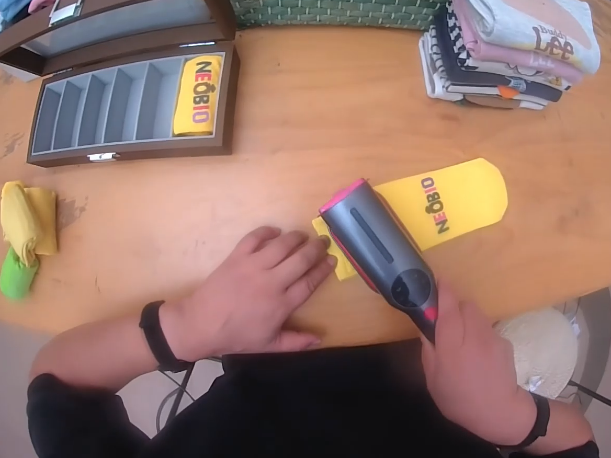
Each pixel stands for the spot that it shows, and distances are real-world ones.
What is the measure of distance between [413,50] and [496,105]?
0.135 meters

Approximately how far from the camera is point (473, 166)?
0.347 metres

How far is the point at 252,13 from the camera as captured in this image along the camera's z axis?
319 mm

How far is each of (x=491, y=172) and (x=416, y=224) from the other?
12.3 cm

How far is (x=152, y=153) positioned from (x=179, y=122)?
4.9cm

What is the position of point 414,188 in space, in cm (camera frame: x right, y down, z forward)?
(12.4, -4.6, 34.9)

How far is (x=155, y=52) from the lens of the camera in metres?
0.306

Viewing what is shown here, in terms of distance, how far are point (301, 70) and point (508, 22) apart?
240 mm

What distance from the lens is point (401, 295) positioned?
266 millimetres

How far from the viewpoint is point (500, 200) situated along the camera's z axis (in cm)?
34.5

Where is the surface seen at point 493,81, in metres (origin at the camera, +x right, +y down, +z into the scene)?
(0.210, -0.171, 0.294)

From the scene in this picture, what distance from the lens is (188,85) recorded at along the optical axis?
1.015 feet

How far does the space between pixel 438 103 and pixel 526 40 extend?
0.503ft

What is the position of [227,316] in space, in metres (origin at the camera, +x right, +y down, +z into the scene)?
(-0.074, 0.081, 0.285)

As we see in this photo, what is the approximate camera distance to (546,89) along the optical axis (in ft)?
0.958

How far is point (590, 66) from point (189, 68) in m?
0.453

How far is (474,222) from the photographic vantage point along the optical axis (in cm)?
34.5

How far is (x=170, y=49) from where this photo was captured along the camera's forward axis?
30.9 cm
